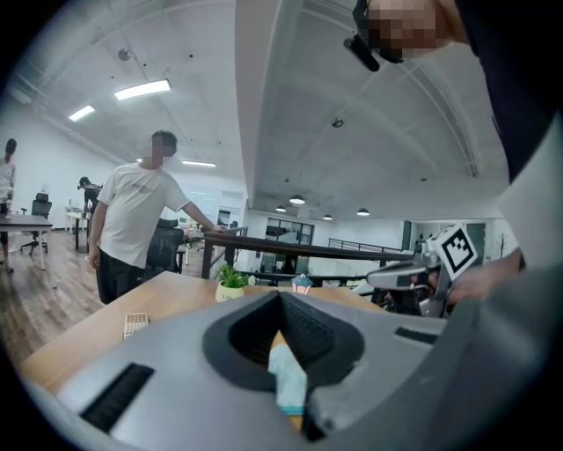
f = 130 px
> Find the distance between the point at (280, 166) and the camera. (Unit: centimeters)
441.6
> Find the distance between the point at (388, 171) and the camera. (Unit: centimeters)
323.4
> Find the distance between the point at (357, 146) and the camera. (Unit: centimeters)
274.3
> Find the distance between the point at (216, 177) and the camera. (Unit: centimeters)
496.1
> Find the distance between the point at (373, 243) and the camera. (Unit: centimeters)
562.1
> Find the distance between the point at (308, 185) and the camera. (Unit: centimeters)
531.1
